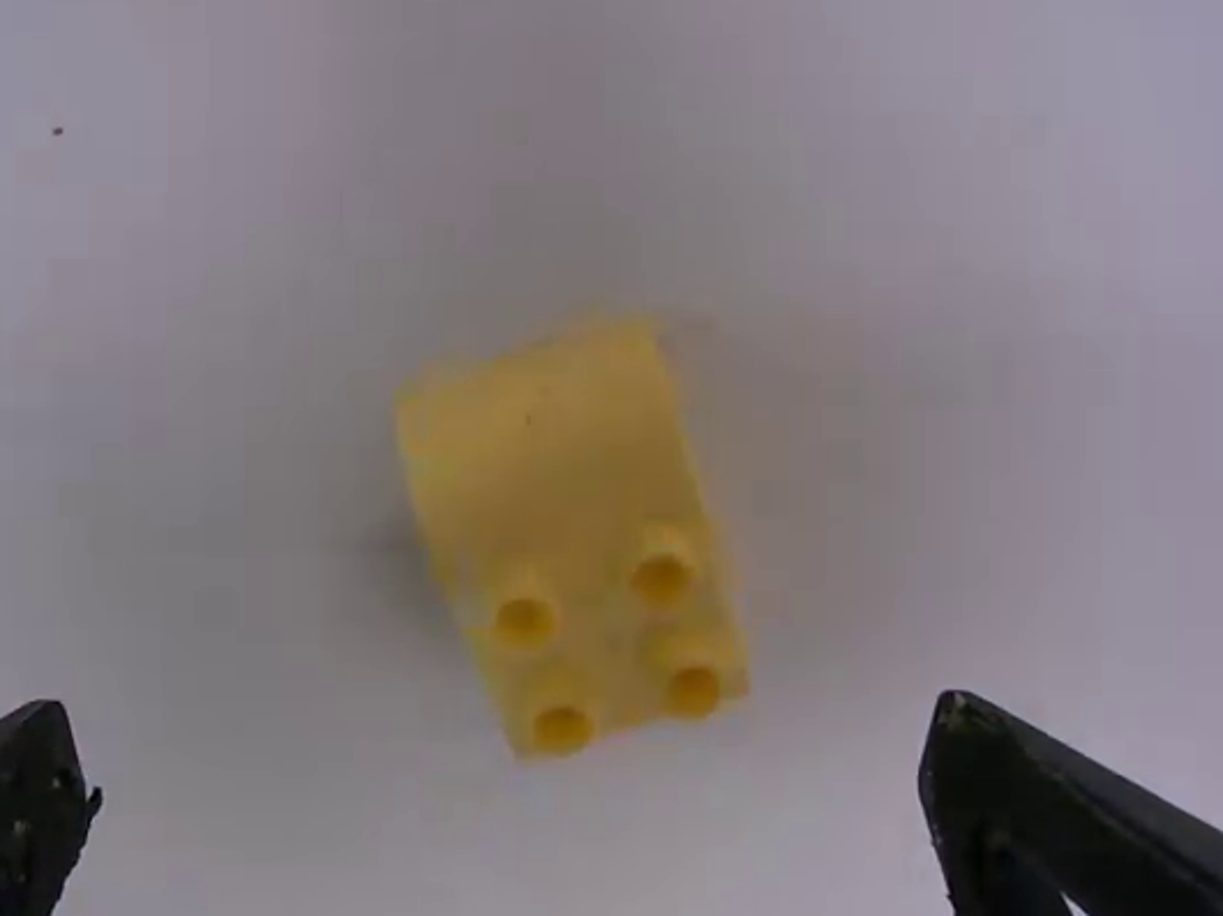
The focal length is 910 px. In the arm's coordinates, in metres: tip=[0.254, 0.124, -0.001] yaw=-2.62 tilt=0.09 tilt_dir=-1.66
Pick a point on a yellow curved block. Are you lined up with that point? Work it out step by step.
Yellow curved block: pixel (552, 453)
Spot straight below the gripper: (497, 677)
Offset right in the image ≈ 0.007 m
Offset up in the image ≈ 0.026 m
Image right, in the arm's axes = (cos(yaw), sin(yaw)) = (cos(-2.62), sin(-2.62)) = (-0.867, -0.498)
Image up, in the arm's axes = (-sin(yaw), cos(yaw)) = (0.498, -0.867)
Move = offset right × image right + offset up × image up = 0.007 × (-0.867, -0.498) + 0.026 × (0.498, -0.867) = (0.007, -0.026) m
New position = tip + move = (0.254, 0.124) + (0.007, -0.026) = (0.261, 0.098) m
Distance to move = √(0.007² + (-0.026)²) = 0.027 m
Lined up (within 0.02 m)? 0.027 ≥ 0.02, so no
